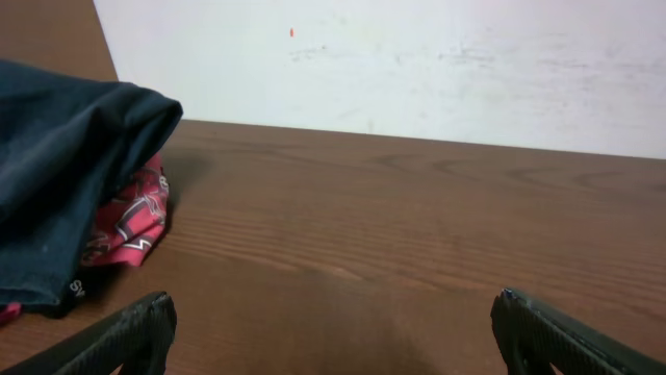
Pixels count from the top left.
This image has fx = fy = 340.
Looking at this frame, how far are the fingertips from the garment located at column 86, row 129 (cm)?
28.9 centimetres.

